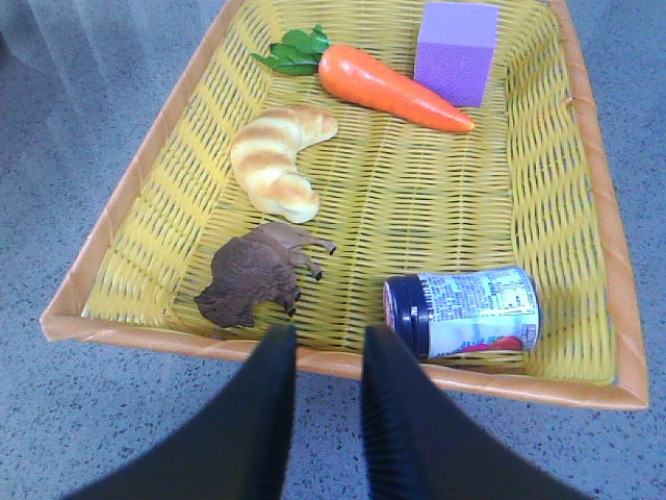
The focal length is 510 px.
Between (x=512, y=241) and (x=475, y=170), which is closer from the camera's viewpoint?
(x=512, y=241)

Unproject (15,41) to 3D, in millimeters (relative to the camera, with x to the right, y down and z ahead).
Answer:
(-309, -193, 508)

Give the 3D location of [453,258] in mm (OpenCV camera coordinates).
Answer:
(85, 14, 352)

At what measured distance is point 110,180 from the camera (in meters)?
0.407

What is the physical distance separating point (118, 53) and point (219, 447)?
518 mm

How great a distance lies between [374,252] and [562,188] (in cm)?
13.1

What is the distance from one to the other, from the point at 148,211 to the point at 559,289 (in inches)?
9.85

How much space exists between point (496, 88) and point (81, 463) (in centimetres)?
42.5

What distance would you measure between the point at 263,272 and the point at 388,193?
129mm

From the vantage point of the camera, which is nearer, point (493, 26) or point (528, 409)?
point (528, 409)

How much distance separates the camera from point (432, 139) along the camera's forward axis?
0.425 metres

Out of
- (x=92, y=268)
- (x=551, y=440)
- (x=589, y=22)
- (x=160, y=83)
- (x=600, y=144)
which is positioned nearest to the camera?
(x=92, y=268)

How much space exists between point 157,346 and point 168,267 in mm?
95

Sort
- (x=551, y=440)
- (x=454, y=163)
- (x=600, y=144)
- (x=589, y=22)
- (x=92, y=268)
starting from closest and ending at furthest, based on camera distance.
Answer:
(x=92, y=268), (x=551, y=440), (x=600, y=144), (x=454, y=163), (x=589, y=22)

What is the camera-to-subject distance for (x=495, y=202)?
381 millimetres

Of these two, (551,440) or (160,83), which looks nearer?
(551,440)

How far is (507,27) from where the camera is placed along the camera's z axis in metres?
0.470

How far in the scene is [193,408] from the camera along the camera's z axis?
12.01 inches

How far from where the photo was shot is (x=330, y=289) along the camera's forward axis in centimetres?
33.7

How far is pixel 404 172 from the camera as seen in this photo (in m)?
0.404

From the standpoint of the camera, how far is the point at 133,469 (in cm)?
6.1

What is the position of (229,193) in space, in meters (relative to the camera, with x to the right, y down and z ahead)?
(-0.076, -0.034, 0.386)

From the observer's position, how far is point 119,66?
492mm
